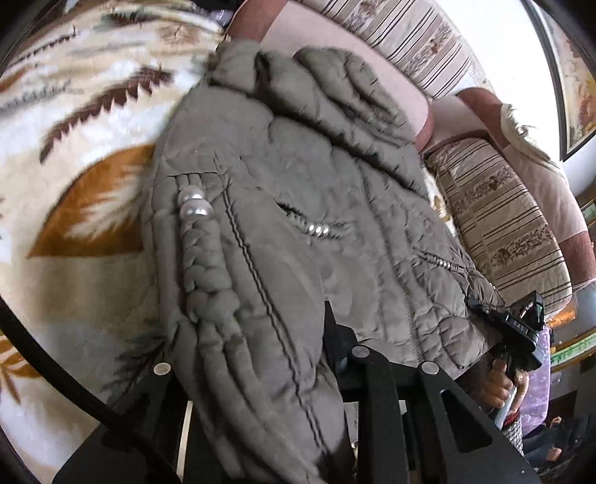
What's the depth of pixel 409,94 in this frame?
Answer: 58.7 cm
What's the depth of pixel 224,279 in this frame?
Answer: 7.5 cm
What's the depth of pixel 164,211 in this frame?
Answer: 9.1 cm
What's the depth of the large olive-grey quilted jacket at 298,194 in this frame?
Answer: 20.6 cm
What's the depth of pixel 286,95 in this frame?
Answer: 22.1 cm
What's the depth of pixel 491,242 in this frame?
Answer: 53.4 cm
